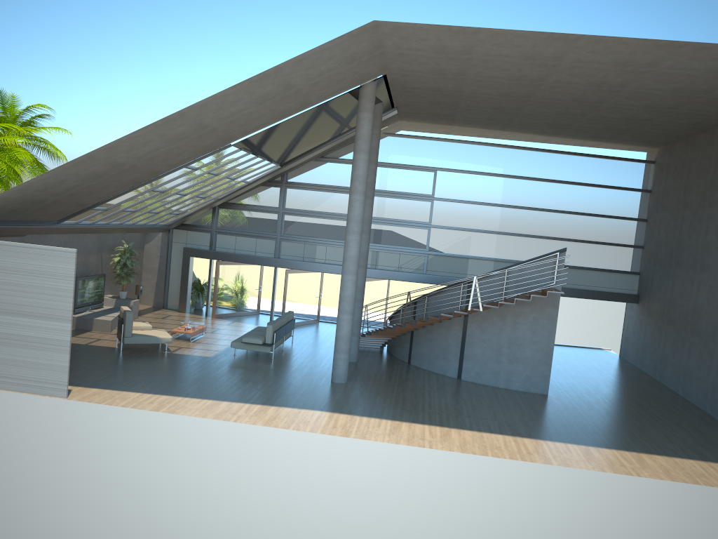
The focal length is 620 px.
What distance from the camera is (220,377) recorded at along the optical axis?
13886 mm

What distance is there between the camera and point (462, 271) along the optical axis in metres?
20.5

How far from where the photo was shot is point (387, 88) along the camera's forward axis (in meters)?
15.2

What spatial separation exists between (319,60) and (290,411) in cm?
659

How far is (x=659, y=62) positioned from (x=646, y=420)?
7653mm

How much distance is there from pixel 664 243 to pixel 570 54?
10066mm

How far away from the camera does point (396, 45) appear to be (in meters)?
11.7

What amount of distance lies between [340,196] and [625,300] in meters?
10.0

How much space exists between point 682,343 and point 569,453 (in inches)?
305

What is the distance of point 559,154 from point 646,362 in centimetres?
715

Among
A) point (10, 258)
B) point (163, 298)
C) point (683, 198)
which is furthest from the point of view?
point (163, 298)

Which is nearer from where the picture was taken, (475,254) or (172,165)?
(172,165)

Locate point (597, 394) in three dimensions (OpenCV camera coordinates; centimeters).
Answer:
(611, 319, 1592)

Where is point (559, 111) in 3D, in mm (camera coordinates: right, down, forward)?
(5189, -4099, 16118)

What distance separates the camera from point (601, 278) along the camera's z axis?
2079 centimetres

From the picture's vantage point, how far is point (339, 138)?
1846 centimetres

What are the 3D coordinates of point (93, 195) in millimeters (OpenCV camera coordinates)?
(-5957, -1660, 13957)

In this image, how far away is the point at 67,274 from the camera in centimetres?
1129

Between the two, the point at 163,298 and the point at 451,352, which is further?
the point at 163,298

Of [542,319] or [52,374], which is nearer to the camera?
[52,374]

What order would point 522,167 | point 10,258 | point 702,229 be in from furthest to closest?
point 522,167, point 702,229, point 10,258

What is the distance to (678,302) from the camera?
1751 centimetres

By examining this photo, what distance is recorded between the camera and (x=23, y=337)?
37.6 ft
